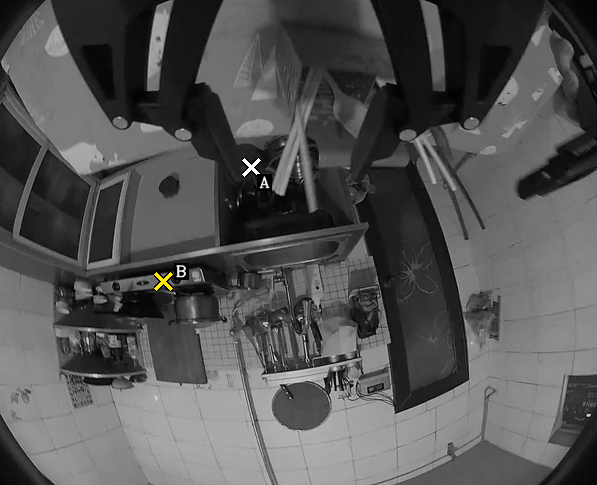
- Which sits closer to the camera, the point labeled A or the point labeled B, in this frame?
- the point labeled B
